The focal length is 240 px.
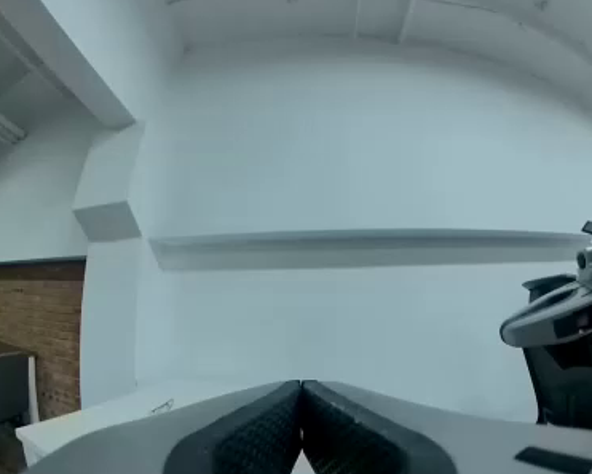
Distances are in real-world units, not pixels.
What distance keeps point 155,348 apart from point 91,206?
0.878 meters

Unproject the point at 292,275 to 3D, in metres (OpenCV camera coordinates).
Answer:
(-0.018, 0.206, 1.290)

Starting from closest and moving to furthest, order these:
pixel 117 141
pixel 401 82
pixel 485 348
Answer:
pixel 485 348 → pixel 117 141 → pixel 401 82

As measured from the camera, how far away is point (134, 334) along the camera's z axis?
103.9cm

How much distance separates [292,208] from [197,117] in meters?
0.996

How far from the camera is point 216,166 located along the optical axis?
54.07 inches

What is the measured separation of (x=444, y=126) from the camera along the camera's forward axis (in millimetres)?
1389

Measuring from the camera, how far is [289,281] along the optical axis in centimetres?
128.0

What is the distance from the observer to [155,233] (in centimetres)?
125.0

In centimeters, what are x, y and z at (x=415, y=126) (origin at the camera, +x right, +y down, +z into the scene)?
(75.1, -71.3, 139.3)

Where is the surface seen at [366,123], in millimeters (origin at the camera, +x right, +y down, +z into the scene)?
(429, -709, 1414)

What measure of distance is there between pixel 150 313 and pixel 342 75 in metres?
1.992

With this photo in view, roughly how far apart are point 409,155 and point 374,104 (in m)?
0.450

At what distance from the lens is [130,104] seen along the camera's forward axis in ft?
3.844

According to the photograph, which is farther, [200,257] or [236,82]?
[236,82]

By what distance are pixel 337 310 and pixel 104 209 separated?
4.498 feet

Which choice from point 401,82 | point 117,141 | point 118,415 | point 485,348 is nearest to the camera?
point 118,415

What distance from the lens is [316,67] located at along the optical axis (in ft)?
5.379

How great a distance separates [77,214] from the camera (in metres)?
1.145

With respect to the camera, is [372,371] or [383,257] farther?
[383,257]

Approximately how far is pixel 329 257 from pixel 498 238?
1.064 metres

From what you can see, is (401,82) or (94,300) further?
(401,82)

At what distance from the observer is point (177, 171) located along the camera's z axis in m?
1.386
